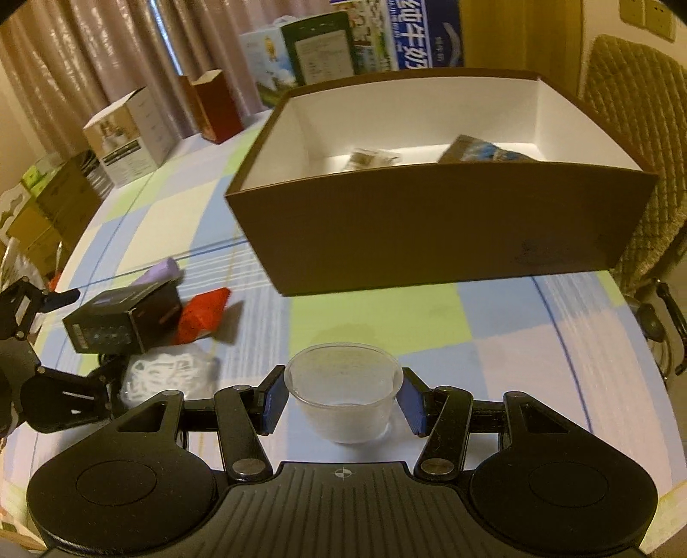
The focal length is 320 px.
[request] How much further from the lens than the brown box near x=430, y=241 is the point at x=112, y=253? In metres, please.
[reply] 0.203 m
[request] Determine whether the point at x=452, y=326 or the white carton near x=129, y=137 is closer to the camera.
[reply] the point at x=452, y=326
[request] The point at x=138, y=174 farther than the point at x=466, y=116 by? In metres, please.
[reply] 0.226 m
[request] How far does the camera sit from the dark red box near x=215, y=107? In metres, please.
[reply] 0.522 m
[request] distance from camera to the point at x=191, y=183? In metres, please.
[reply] 0.500 m
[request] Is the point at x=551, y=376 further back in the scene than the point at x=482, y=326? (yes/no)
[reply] no
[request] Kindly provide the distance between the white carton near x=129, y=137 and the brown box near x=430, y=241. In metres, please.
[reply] 0.663 m
